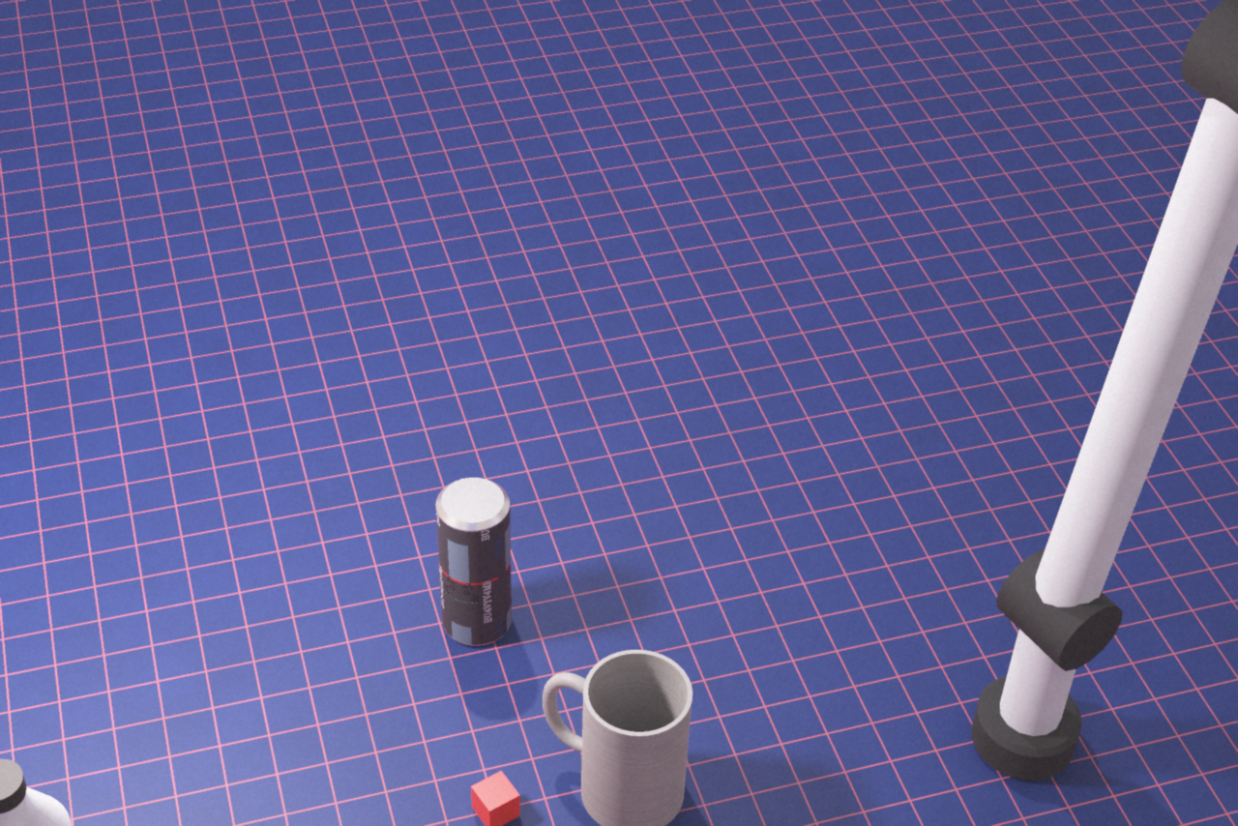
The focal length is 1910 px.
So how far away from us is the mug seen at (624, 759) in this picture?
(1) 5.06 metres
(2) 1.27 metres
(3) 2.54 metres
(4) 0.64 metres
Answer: (2) 1.27 metres
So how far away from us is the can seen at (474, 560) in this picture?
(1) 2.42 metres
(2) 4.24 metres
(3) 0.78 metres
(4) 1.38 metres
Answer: (4) 1.38 metres
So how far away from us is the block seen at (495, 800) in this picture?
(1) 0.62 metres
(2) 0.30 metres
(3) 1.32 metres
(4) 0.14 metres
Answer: (3) 1.32 metres
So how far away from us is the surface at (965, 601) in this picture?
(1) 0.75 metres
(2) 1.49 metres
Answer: (2) 1.49 metres
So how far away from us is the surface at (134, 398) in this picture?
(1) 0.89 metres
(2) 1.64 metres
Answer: (2) 1.64 metres
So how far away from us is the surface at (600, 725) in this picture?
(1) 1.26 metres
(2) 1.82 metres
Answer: (1) 1.26 metres
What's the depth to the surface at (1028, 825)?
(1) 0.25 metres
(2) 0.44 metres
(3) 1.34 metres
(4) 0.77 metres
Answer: (3) 1.34 metres
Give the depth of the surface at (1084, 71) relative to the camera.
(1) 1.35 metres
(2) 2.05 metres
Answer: (2) 2.05 metres
